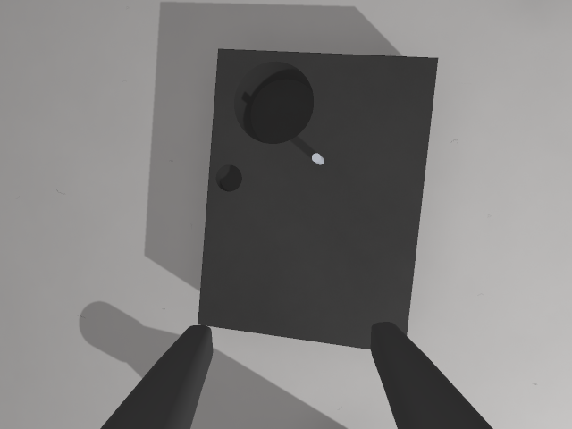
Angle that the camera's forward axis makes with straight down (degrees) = 10
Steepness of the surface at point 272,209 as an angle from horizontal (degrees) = 0
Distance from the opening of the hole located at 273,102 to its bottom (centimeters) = 5
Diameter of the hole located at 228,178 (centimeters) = 2
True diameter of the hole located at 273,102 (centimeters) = 5
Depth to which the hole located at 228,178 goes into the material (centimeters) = 1
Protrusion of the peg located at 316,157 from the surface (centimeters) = 3
